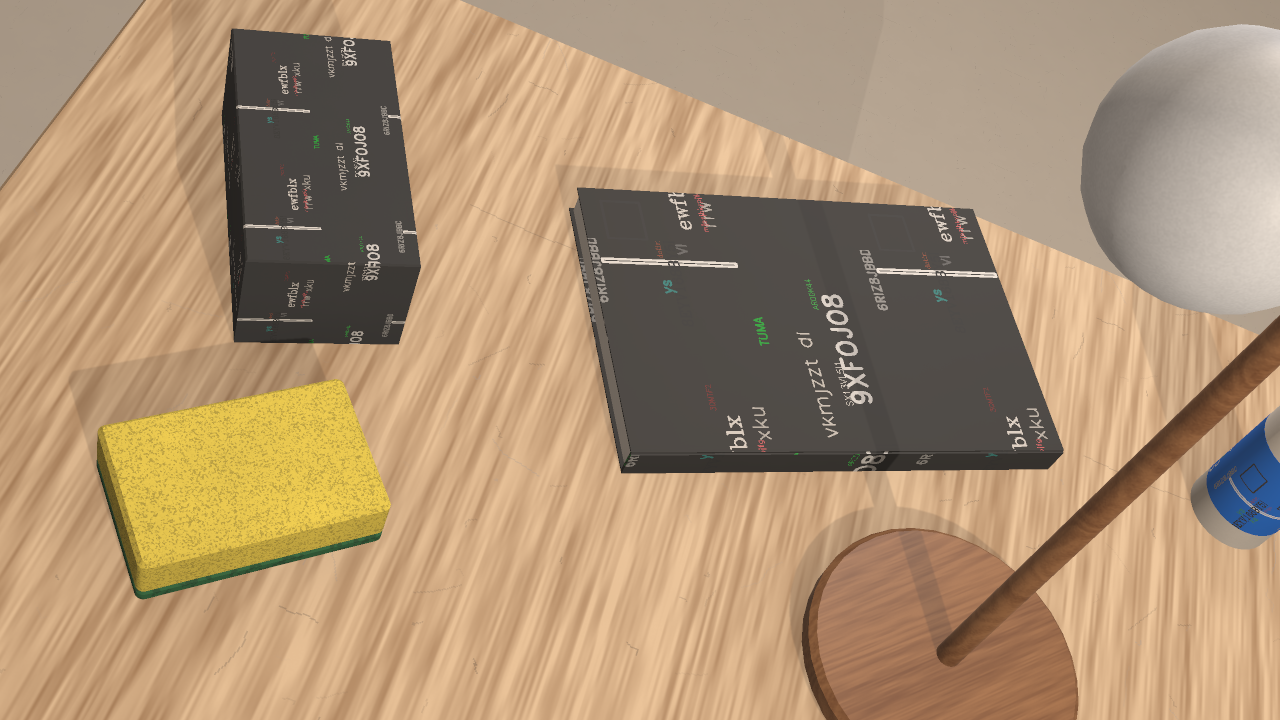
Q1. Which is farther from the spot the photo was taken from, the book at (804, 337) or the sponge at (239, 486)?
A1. the book

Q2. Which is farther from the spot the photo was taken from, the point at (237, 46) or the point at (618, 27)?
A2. the point at (618, 27)

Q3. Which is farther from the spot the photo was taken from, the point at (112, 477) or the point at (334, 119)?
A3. the point at (334, 119)

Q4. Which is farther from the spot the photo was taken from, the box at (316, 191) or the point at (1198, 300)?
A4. the box at (316, 191)

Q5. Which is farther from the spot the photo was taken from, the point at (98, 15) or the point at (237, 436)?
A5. the point at (98, 15)

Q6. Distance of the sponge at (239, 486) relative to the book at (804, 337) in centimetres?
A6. 29.5 cm

